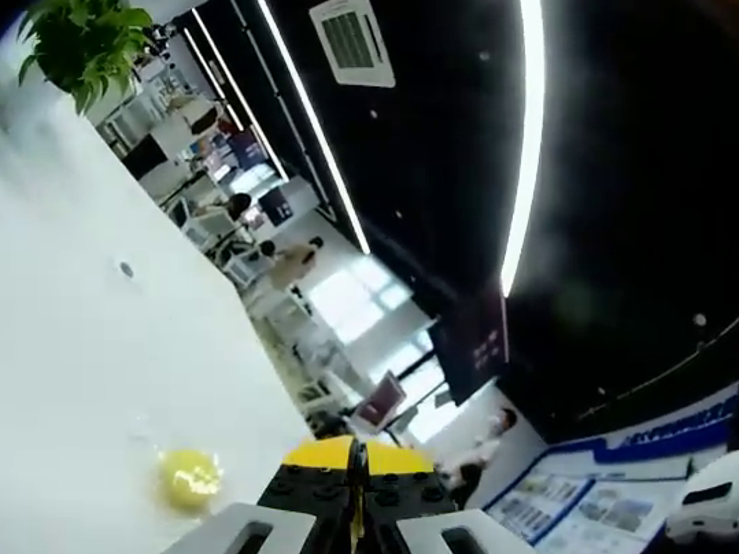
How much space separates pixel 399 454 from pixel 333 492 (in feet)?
0.101

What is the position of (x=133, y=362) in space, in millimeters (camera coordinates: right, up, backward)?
(-356, -119, -316)

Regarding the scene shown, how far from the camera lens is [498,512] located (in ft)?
7.905

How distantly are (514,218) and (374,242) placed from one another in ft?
11.863

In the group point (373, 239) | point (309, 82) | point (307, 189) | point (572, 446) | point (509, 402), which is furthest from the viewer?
point (307, 189)

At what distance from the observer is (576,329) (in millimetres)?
2429

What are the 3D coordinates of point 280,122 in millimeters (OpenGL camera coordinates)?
(-1744, 3150, -5060)

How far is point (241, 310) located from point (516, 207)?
182.5 cm

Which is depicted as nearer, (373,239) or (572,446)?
(572,446)

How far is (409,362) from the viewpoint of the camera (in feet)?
15.172

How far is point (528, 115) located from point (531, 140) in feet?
0.521

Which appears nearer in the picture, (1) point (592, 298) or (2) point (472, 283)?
(1) point (592, 298)

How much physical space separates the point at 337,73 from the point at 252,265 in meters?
2.301

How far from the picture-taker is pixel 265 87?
14.445ft

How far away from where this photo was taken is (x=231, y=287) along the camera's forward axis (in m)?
1.228

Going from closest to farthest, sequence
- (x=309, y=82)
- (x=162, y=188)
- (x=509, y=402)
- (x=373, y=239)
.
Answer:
(x=162, y=188) < (x=309, y=82) < (x=509, y=402) < (x=373, y=239)

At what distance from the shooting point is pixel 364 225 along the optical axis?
5.285m

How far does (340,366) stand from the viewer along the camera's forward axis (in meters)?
4.394

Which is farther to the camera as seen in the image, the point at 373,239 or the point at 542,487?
the point at 373,239

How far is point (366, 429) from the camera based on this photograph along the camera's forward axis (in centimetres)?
103.5

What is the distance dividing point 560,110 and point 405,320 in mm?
4196

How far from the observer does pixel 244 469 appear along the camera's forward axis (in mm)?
388

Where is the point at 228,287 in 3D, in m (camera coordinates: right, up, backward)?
(-0.623, -0.036, -1.177)
